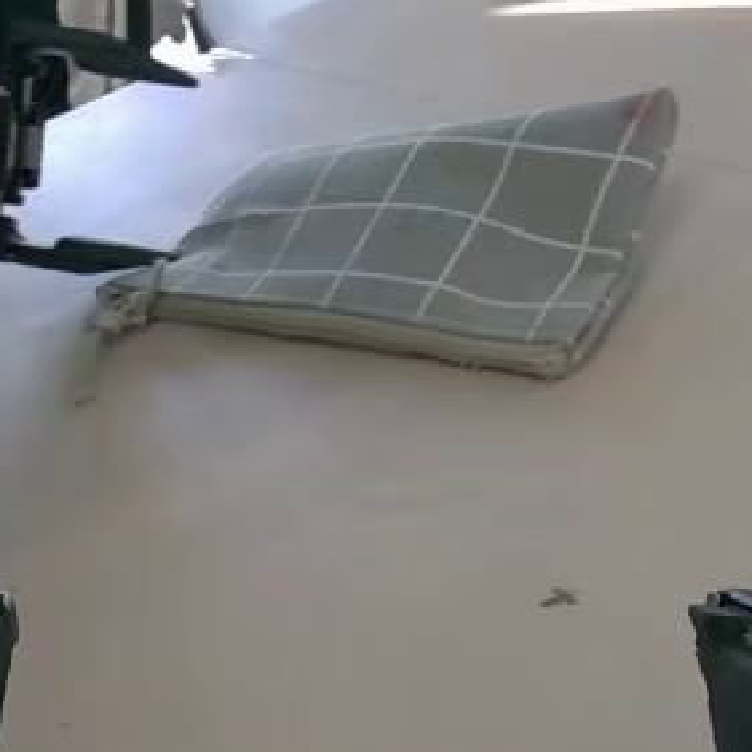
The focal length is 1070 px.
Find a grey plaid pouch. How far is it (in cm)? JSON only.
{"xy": [456, 242], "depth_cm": 37.9}
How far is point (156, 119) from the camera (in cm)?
67.3
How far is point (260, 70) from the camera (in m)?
0.694
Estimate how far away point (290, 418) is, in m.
0.357
